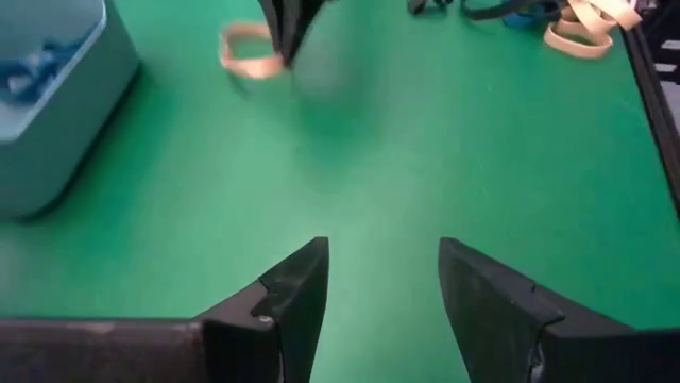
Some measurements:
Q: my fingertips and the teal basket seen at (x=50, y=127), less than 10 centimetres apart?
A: no
